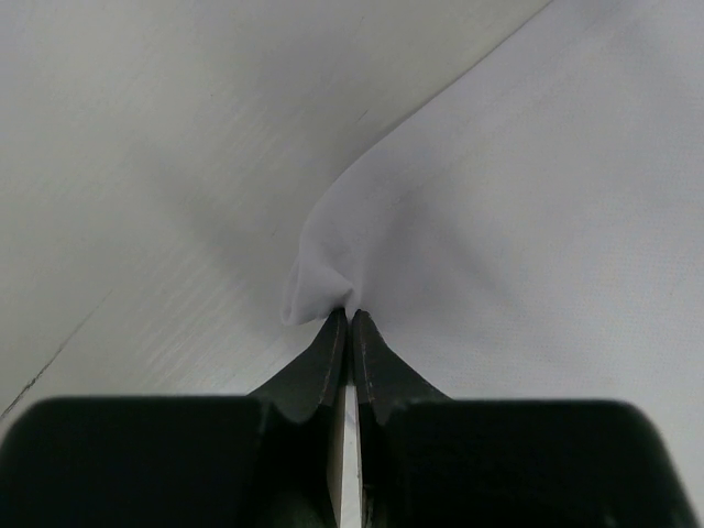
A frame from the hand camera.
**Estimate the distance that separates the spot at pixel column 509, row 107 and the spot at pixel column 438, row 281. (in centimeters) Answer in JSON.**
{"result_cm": 5.9}

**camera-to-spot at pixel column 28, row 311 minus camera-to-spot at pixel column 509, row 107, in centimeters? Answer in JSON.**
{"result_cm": 2.3}

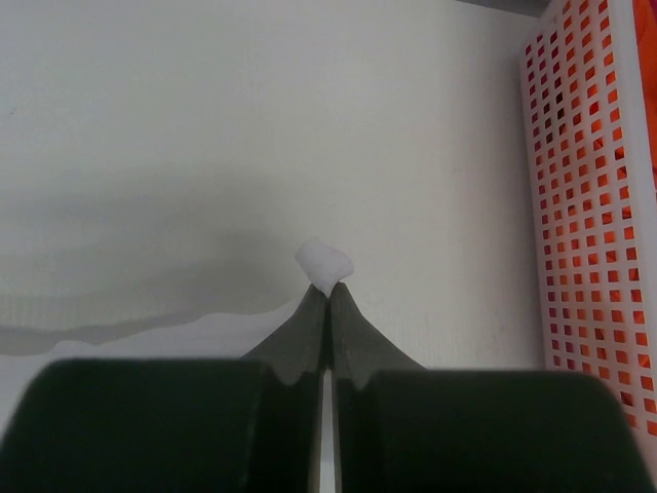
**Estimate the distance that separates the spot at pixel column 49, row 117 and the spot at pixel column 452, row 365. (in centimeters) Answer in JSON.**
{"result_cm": 27.6}

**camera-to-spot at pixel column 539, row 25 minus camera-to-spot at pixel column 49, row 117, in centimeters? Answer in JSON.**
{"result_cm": 6.7}

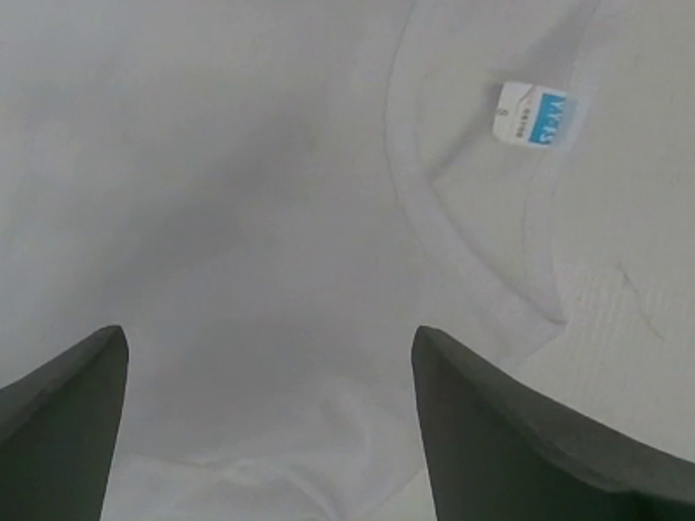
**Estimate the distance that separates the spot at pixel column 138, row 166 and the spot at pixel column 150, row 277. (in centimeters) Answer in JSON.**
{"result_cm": 4.7}

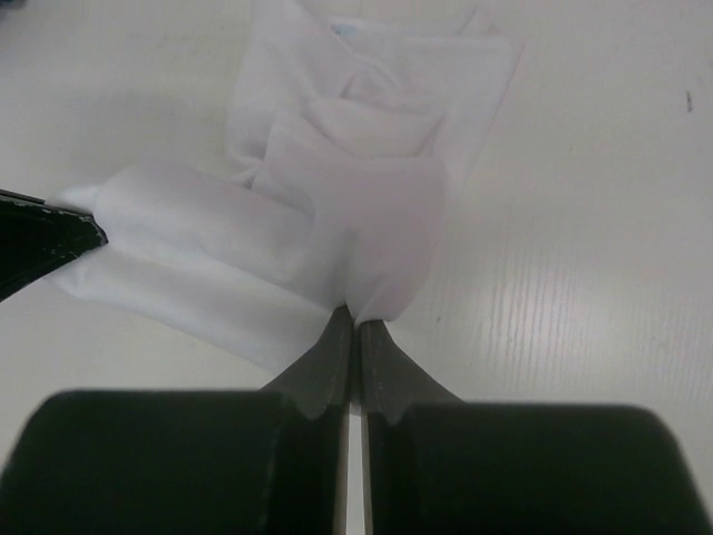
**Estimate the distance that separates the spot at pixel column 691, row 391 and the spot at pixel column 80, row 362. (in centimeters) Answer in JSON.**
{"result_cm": 44.4}

